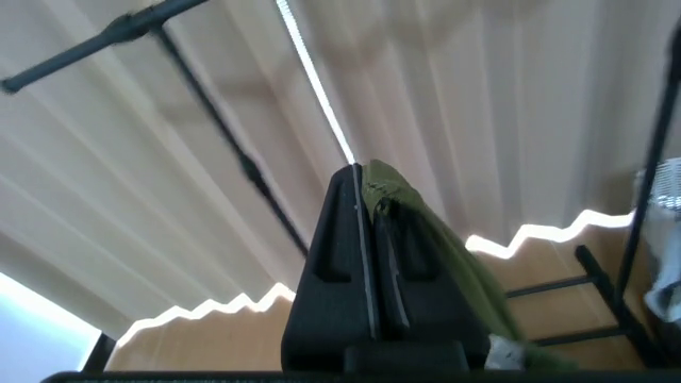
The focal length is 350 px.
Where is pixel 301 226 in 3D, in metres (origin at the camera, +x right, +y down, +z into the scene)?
(-0.112, 0.114, 1.092)

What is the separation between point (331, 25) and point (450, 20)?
0.248 metres

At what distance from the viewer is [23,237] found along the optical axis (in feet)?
3.872

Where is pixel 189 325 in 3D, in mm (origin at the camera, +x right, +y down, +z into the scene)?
(-651, 599, 1525)

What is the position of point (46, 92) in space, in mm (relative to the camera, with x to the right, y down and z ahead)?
(-685, -229, 814)

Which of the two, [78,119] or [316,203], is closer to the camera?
[78,119]

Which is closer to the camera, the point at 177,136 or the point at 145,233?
the point at 177,136

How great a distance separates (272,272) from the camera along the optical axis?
4.434 ft

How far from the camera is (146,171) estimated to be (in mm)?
982

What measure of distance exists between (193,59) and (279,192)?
40.7 centimetres

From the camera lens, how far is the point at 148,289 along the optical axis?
56.17 inches

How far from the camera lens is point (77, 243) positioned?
3.952ft

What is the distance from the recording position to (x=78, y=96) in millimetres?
826

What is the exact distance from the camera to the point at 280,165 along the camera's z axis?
0.959m

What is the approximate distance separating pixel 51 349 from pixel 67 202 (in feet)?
2.430

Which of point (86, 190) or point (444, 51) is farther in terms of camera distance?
point (86, 190)

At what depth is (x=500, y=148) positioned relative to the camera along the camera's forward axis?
3.050 feet

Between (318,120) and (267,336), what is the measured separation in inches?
35.71

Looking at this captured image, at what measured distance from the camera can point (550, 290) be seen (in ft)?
3.507

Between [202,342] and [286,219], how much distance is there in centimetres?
101.7

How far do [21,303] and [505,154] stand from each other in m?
1.764
